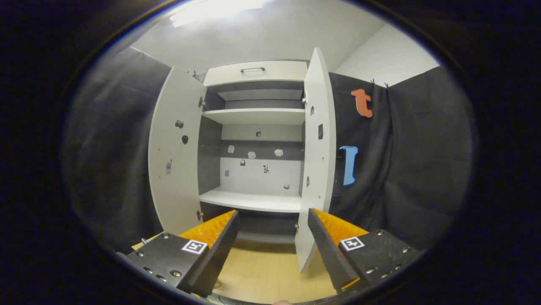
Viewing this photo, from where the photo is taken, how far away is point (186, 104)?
41.3cm

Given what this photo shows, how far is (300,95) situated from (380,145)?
767 mm

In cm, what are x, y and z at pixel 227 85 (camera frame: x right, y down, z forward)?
(-21.3, -38.4, 54.5)

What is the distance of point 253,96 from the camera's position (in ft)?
2.37

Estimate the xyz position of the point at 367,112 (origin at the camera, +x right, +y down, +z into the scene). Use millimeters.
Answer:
(759, -388, 820)

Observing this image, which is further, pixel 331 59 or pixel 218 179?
pixel 331 59

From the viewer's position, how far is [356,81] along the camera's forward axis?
2.697 feet

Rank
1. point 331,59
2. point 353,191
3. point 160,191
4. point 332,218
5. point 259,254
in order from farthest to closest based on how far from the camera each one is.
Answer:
1. point 331,59
2. point 353,191
3. point 259,254
4. point 160,191
5. point 332,218

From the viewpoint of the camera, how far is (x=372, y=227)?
809 mm

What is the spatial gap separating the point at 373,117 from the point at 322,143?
93.7 cm

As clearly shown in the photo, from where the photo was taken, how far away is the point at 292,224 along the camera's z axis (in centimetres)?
72.4

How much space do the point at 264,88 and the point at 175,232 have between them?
82.1 cm

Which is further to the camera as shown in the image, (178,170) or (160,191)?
(178,170)

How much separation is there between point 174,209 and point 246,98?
2.500ft

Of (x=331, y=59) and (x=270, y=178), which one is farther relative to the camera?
(x=331, y=59)

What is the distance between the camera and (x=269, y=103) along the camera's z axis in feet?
2.59

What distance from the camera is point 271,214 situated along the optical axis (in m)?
0.85

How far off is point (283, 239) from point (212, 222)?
0.64m

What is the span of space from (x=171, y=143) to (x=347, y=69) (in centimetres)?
246.5

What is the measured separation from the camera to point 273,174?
82.3 cm

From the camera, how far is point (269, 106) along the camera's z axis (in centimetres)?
79.0

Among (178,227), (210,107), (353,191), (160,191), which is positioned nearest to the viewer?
(160,191)

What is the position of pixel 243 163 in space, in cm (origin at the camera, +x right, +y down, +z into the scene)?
(-17.1, 5.2, 82.2)
